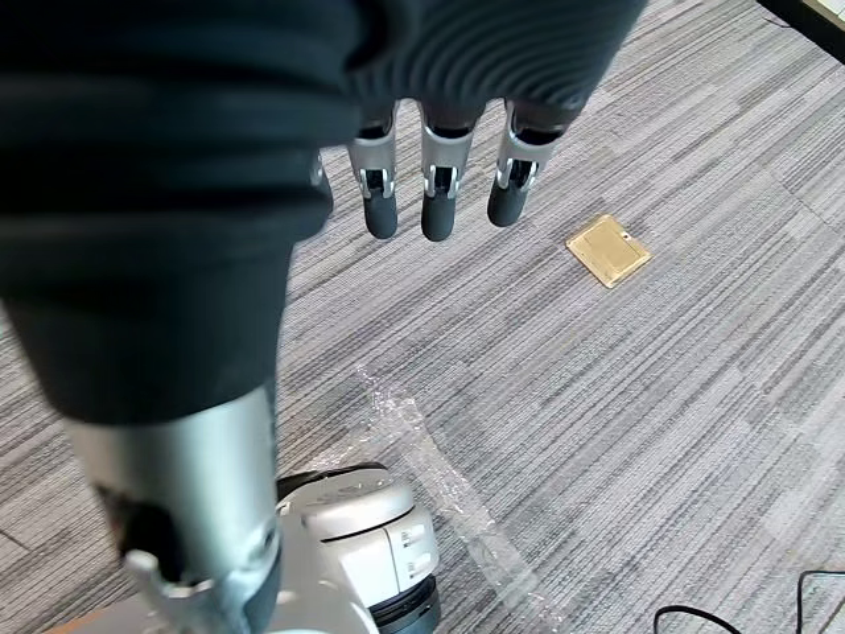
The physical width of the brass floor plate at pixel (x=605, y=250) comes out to 12.1 centimeters.
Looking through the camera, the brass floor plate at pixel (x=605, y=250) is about 77.4 centimeters away.
